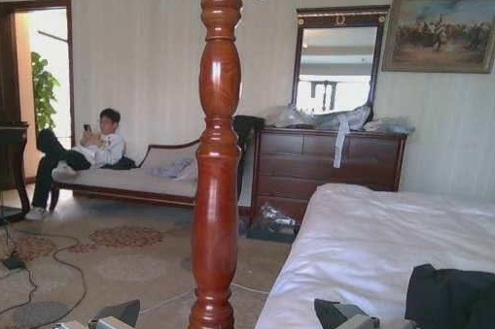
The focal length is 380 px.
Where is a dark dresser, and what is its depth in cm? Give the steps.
Position in the image: (294, 163)
Endpoints: (254, 173), (399, 180)
Span in the image = √((399 − 254)² + (180 − 173)²) = 145 px
Physical span ≈ 114.5 cm
Distance = focal length × physical span / span in the image = 380 × 114.5 / 145 = 300.1 cm
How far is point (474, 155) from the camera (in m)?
3.202
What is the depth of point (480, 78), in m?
3.076
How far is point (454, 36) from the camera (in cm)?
306.0
